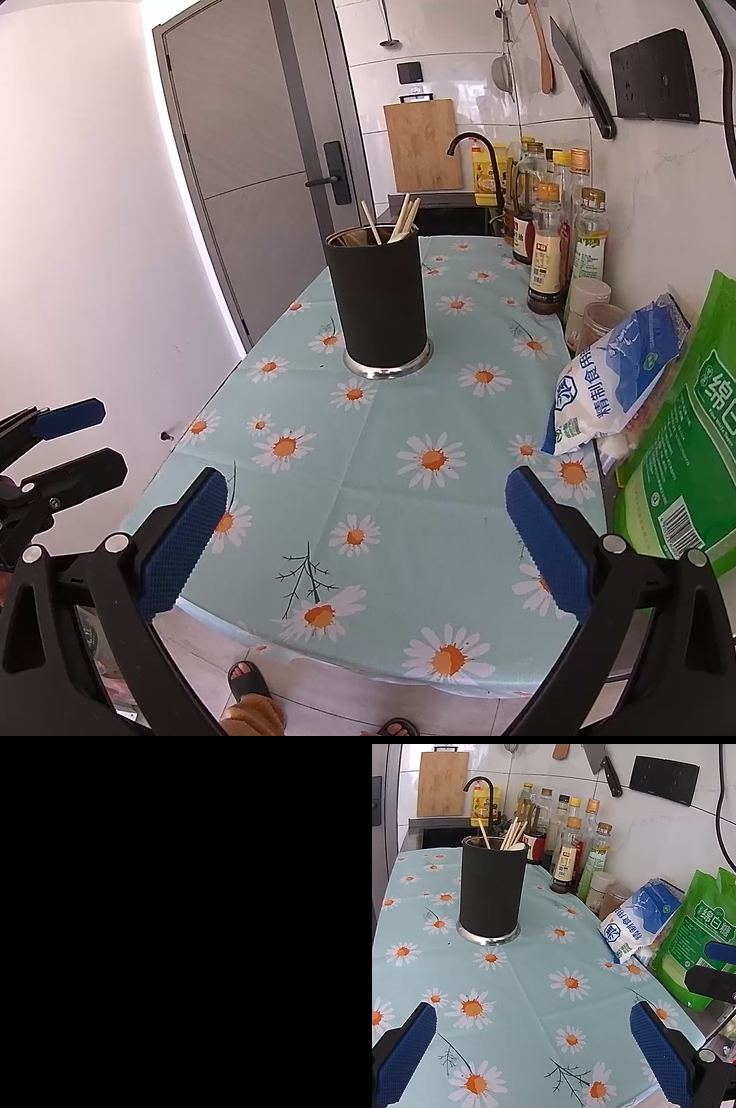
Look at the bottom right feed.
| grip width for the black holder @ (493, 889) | 10.0 cm |
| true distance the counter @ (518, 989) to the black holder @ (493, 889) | 15.4 cm |
